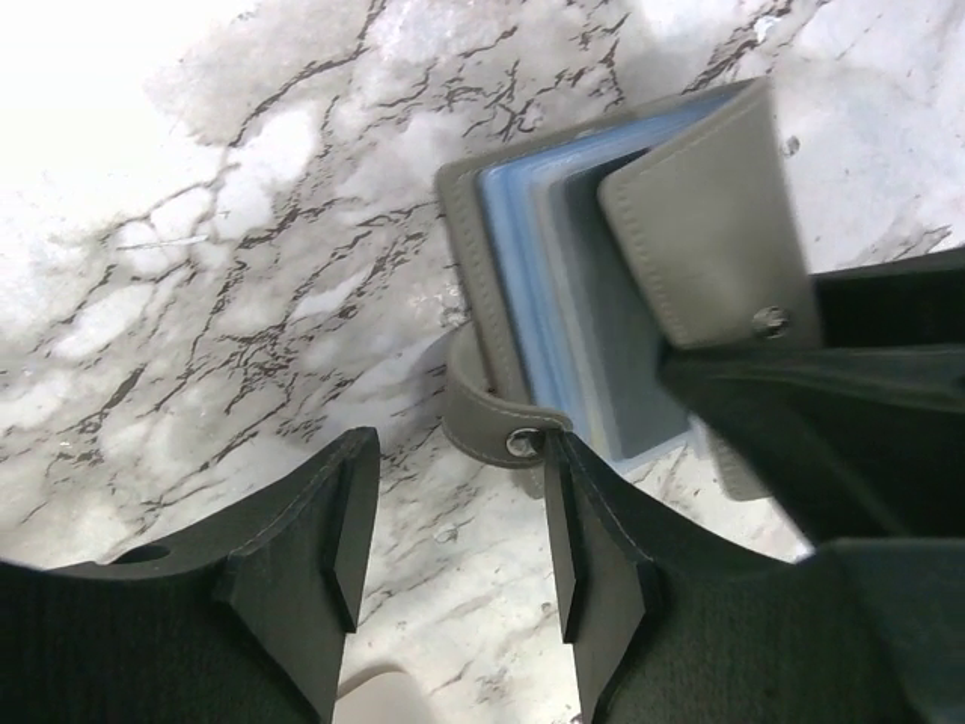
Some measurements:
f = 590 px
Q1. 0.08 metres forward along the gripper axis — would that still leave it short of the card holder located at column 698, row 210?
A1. nope

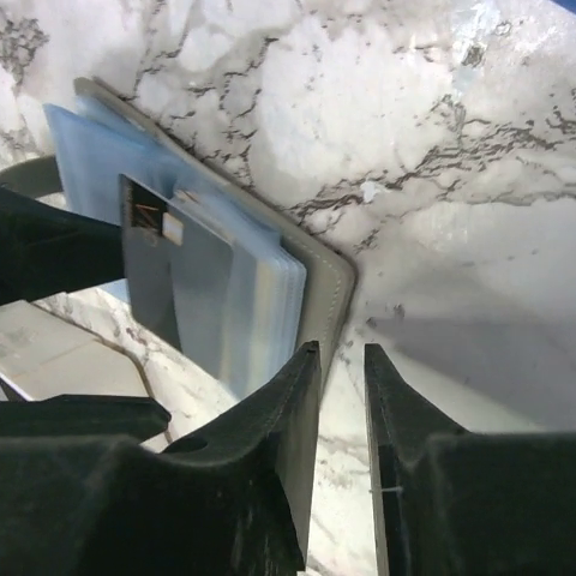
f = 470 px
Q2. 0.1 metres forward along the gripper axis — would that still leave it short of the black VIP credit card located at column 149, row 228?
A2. nope

